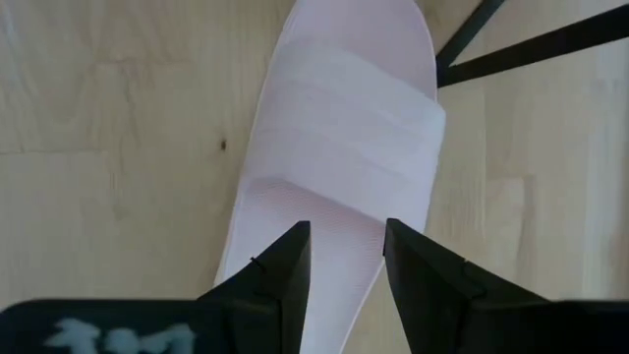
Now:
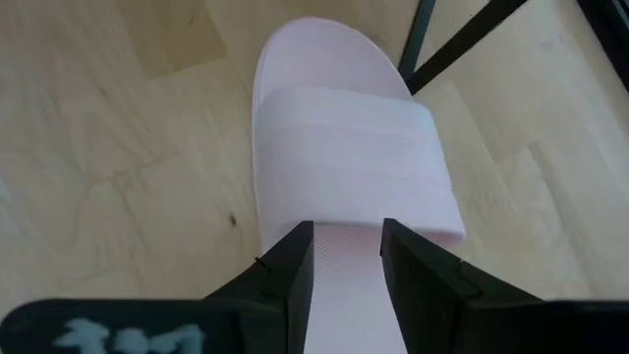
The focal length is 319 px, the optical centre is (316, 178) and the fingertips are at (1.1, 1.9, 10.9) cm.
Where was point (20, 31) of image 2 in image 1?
out of view
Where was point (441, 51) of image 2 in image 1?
[488, 57]
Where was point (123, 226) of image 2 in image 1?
[120, 113]
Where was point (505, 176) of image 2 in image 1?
[488, 194]
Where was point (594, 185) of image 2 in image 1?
[563, 231]
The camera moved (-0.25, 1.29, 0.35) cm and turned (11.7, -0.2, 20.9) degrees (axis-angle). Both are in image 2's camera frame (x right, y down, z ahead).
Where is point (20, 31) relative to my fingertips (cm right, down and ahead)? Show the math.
Match in image 1: out of view, so can't triangulate
Depth ~ 16.6 cm
Right of the camera = (x - centre x) * depth / focal length = (20 - 316) * 16.6 / 319 = -15.4 cm
Down from the camera = (y - centre y) * depth / focal length = (31 - 178) * 16.6 / 319 = -7.6 cm
From the fingertips = (right, down, depth) - fingertips = (-15.4, -7.6, 16.6) - (1.1, 1.9, 10.9) = (-16.5, -9.5, 5.7) cm
Between the fingers? no
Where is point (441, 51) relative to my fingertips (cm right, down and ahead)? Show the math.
Match in image 1: (488, 57)
Lens distortion: small
Corrected for the turn = (488, 57) rotated by (-11.7, 0.2, -20.9) degrees = (438, 77)
Parallax in y = 77 - 51 = 26 px
Pixels from centre = 77 - 178 = -101 px
Depth = (focal length * move down - pixels from centre * move ahead) / parallax = (319 * 1.29 - (-101) * 0.35) / 26 = (411.51 - (-35.35)) / 26 = 446.86 / 26 = 17.2 cm
Right of the camera = (x - centre x) * depth / focal length = (441 - 316) * 17.2 / 319 = 6.7 cm
Down from the camera = (y - centre y) * depth / focal length = (51 - 178) * 17.2 / 319 = -6.8 cm
From the fingertips = (right, down, depth) - fingertips = (6.7, -6.8, 17.2) - (1.1, 1.9, 10.9) = (5.6, -8.7, 6.3) cm
Between the fingers? no
